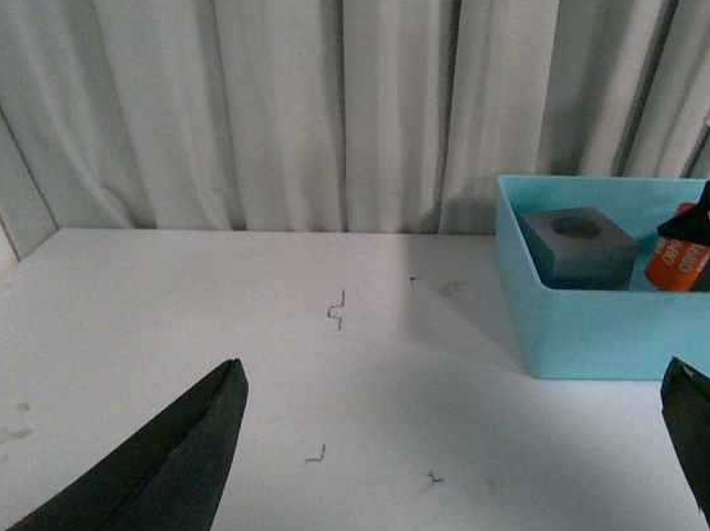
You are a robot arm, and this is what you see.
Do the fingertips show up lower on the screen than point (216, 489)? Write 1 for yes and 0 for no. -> 0.
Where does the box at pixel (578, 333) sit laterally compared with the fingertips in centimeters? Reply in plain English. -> Roughly 14.1 cm to the right for the box at pixel (578, 333).
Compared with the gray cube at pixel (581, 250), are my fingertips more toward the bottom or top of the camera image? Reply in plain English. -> The fingertips are closer to the bottom edge than the gray cube at pixel (581, 250).
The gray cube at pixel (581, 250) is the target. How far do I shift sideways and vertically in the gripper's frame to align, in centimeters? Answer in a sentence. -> The sideways and vertical offset from the gripper's axis to the gray cube at pixel (581, 250) is 16.7 cm to the right and 16.9 cm down.
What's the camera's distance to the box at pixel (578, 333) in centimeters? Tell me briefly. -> Roughly 42.1 cm from the viewpoint.
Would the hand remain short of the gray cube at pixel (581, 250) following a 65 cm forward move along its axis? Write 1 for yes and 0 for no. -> 0
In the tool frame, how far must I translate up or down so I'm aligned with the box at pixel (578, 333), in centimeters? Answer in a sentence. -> The up/down offset of the box at pixel (578, 333) from the tool axis, in gripper coordinates, is 19.6 cm down.
